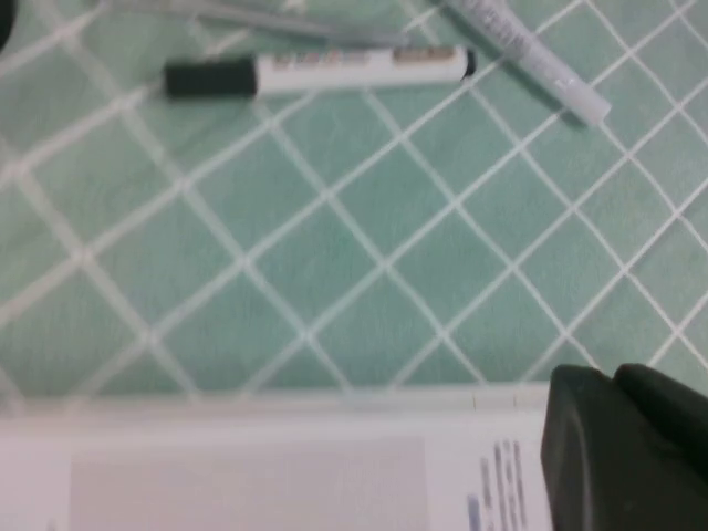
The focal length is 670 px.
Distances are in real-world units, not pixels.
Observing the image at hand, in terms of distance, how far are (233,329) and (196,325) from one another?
1.4 centimetres

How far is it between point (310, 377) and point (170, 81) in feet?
0.423

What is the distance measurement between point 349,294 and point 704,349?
0.169 meters

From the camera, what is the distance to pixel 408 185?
0.955 feet

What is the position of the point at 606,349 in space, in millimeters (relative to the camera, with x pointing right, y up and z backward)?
(113, -33, -295)

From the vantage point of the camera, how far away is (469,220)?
0.966 ft

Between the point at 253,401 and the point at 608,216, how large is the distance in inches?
7.29

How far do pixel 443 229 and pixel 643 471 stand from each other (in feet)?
0.717

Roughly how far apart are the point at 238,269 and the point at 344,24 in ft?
0.410

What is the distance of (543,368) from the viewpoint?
0.934 ft

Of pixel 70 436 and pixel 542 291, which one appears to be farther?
pixel 542 291

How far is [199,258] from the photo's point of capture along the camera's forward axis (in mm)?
259

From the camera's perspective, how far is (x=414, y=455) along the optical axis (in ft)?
0.841

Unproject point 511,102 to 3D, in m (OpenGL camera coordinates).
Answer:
(0.077, 0.081, -0.317)

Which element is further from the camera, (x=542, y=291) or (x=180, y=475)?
(x=542, y=291)

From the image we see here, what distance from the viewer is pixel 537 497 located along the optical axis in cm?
26.6

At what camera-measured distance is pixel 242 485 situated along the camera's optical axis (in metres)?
0.234

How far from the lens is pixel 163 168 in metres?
0.264

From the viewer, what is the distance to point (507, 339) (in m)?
0.284

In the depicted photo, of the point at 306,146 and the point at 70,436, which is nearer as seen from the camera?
the point at 70,436

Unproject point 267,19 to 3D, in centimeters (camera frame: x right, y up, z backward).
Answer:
(-3.5, 11.1, -29.3)
